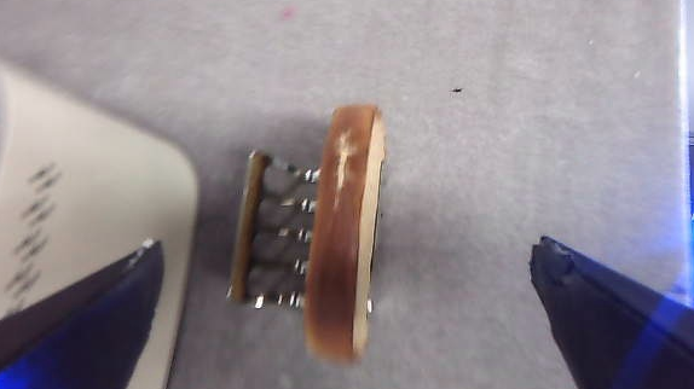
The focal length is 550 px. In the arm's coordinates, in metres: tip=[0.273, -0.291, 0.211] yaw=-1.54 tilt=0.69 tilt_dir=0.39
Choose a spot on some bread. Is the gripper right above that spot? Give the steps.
Bread: pixel (345, 231)
Spot straight below the gripper: (451, 283)
Gap right in the picture ≈ -0.021 m
Gap up in the picture ≈ 0.015 m
Picture right, in the arm's axes = (cos(yaw), sin(yaw)) = (cos(-1.54), sin(-1.54)) = (0.031, -1.000)
Picture up, in the arm's axes = (-sin(yaw), cos(yaw)) = (1.000, 0.031)
Move = gap right × picture right + gap up × picture up = -0.021 × (0.031, -1.000) + 0.015 × (1.000, 0.031) = (0.014, 0.021) m
New position = tip + move = (0.273, -0.291) + (0.014, 0.021) = (0.287, -0.270) m
Distance to move = √(0.014² + 0.021²) = 0.025 m
Lined up (within 0.02 m)? 0.025 ≥ 0.02, so no
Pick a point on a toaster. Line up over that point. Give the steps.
Toaster: pixel (64, 219)
Spot straight below the gripper: (451, 283)
Gap right in the picture ≈ -0.145 m
Gap up in the picture ≈ 0.025 m
Picture right, in the arm's axes = (cos(yaw), sin(yaw)) = (cos(-1.54), sin(-1.54)) = (0.031, -1.000)
Picture up, in the arm's axes = (-sin(yaw), cos(yaw)) = (1.000, 0.031)
Move = gap right × picture right + gap up × picture up = -0.145 × (0.031, -1.000) + 0.025 × (1.000, 0.031) = (0.021, 0.146) m
New position = tip + move = (0.273, -0.291) + (0.021, 0.146) = (0.294, -0.145) m
Distance to move = √(0.021² + 0.146²) = 0.148 m
Lined up before moving (within 0.02 m)? 0.148 ≥ 0.02, so no
